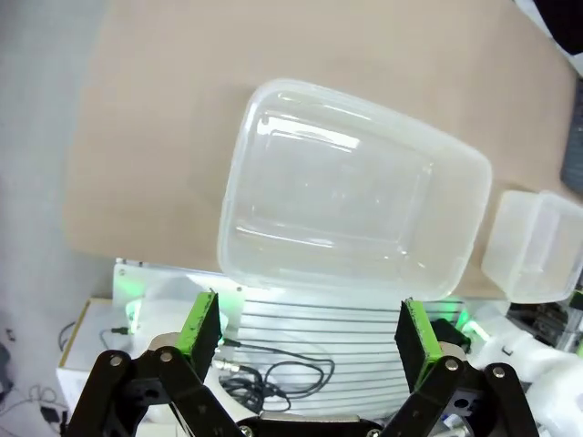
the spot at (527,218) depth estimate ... 45.2 cm
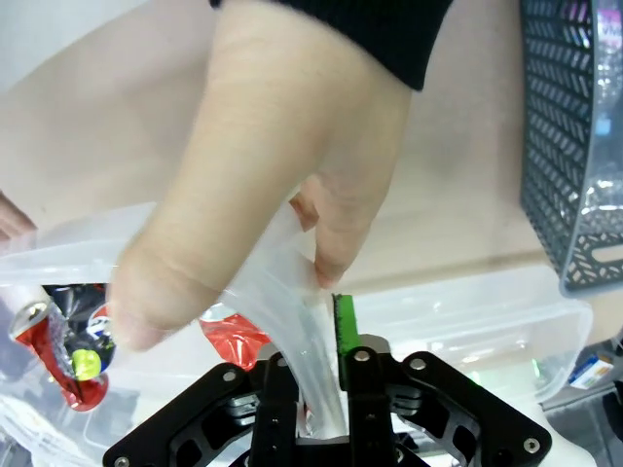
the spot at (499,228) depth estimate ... 36.0 cm
